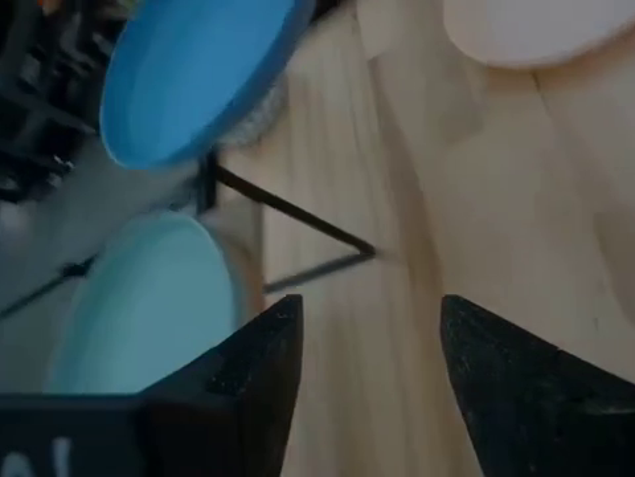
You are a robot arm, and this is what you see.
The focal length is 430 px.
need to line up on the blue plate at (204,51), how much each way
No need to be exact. 101mm to the left, then 78mm up
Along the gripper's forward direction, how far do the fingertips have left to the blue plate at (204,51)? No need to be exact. 208mm
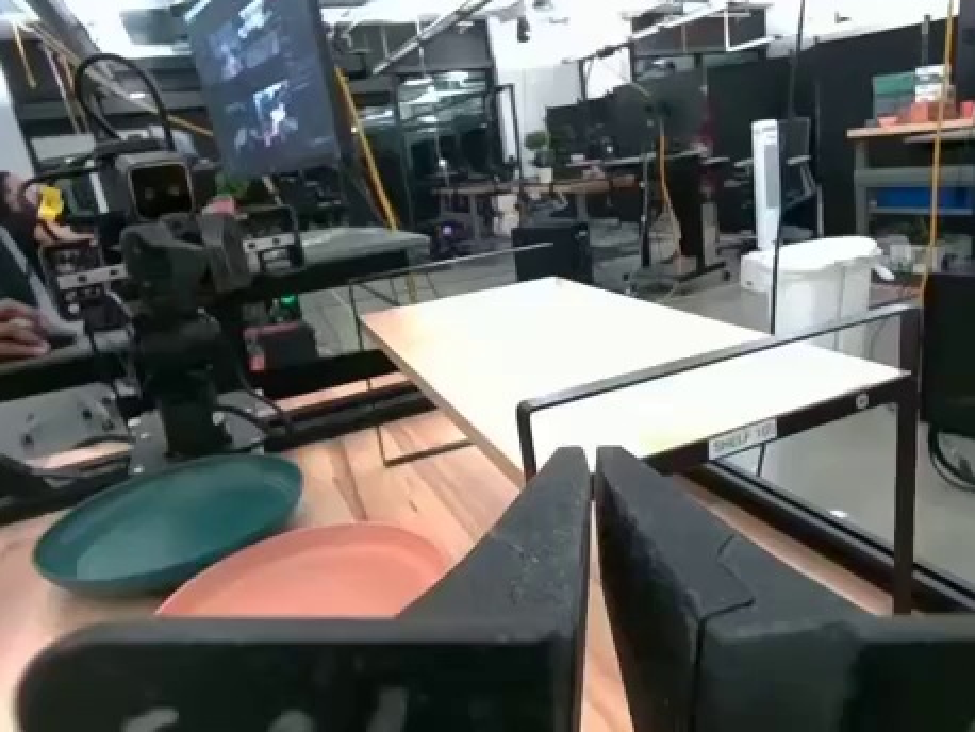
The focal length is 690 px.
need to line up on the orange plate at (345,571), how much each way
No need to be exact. 143mm to the left, then 260mm down
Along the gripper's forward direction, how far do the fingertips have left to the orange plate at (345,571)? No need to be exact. 306mm
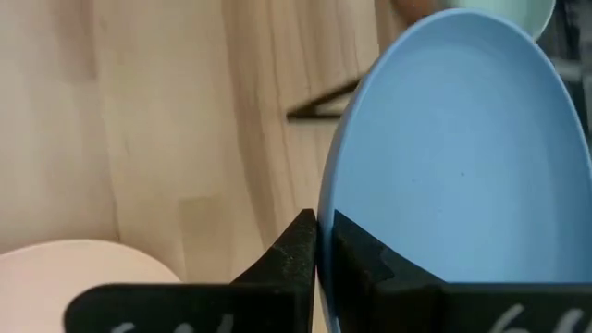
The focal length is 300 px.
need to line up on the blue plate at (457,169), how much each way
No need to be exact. 73mm to the right, then 1mm up
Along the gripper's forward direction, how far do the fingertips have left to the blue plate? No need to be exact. 48mm
